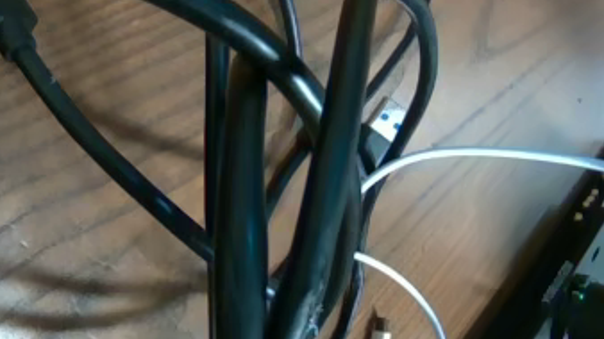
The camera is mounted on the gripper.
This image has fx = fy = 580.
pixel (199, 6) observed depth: 8 cm
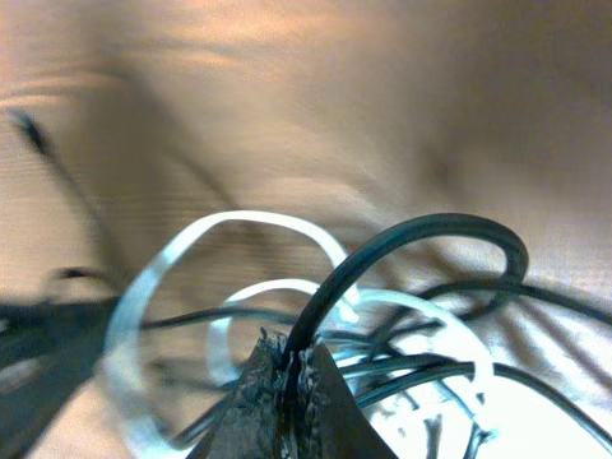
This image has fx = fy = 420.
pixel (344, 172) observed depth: 20 cm
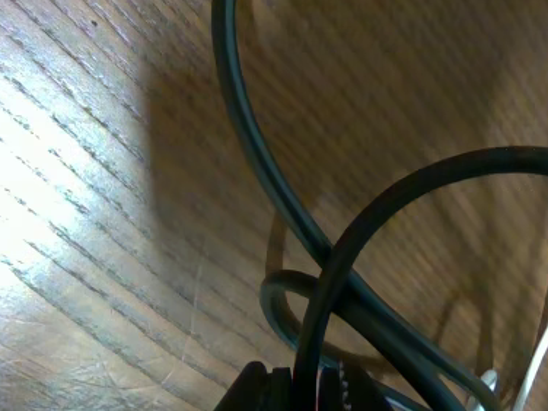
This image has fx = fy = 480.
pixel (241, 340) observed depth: 14 cm
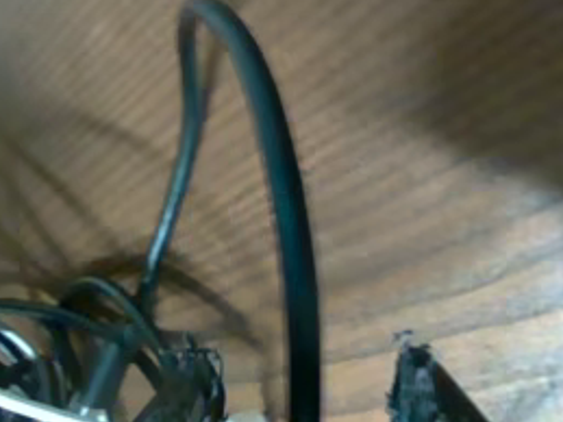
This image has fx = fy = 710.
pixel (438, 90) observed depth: 14 cm
